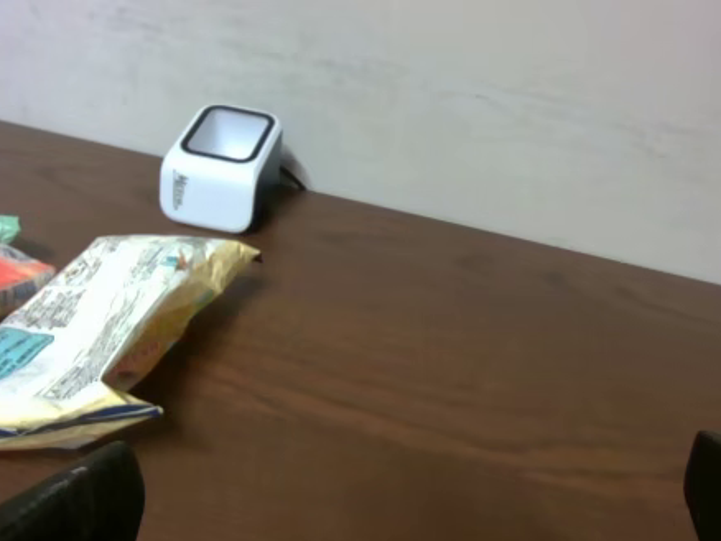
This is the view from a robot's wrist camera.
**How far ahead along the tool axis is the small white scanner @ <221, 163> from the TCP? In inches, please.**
16.4 inches

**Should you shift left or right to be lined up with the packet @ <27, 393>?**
left

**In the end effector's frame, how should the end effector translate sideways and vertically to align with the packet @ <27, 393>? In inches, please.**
left 6.9 inches / down 2.9 inches

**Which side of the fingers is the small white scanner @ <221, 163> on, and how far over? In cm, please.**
left 17.0 centimetres

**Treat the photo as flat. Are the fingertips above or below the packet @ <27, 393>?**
below

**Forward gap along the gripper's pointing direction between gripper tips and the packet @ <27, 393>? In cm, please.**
13.0 centimetres

